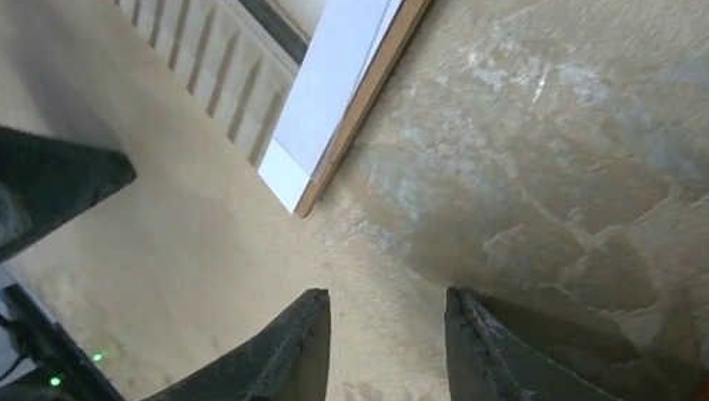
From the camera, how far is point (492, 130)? 124 millimeters or so.
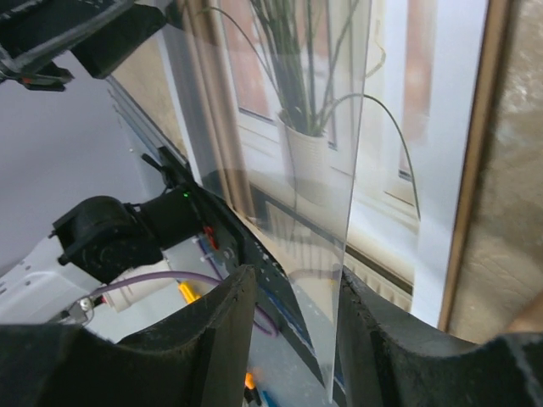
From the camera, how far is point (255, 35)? 211 millimeters or so.
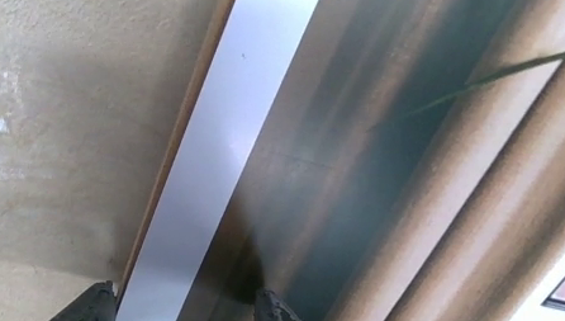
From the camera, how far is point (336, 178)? 142 millimeters or so.
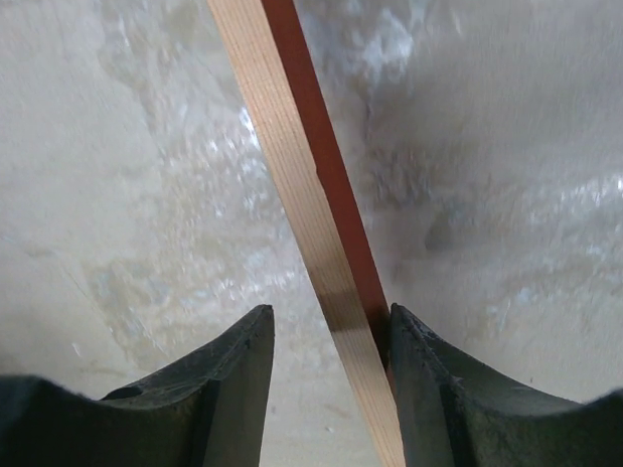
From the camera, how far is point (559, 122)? 132 millimeters or so.
